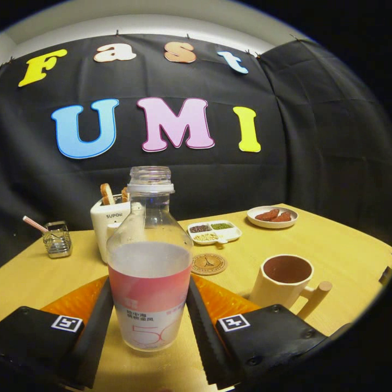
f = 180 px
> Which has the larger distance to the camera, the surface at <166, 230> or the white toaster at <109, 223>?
the white toaster at <109, 223>
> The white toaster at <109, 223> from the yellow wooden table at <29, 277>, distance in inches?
roughly 10.1 in
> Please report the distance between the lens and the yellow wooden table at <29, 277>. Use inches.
roughly 8.7 in
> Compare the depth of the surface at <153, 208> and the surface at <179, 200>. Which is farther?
the surface at <179, 200>
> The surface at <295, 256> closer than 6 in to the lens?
no
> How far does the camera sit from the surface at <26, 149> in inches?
roughly 18.2 in
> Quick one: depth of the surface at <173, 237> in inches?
roughly 4.2 in
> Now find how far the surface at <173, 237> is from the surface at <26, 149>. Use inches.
roughly 31.4 in
